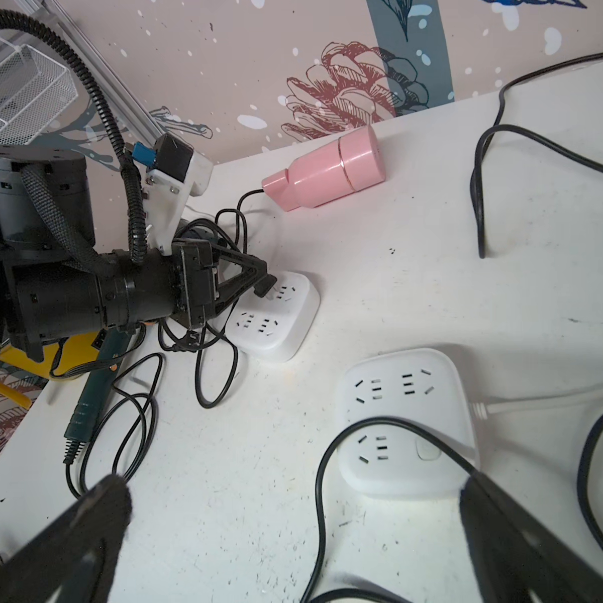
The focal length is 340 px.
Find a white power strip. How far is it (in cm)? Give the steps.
Position in the image: (268, 323)
Edges: (252, 355), (295, 272)
Span in the image = √((295 − 252)² + (355 − 272)²) = 93 px
True span ≈ 10.0 cm
Depth = focal length × true span ÷ span in the image = 340 × 10.0 ÷ 93 = 36.6 cm
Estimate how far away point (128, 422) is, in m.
0.45
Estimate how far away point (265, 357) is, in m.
0.36
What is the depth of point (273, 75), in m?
0.58
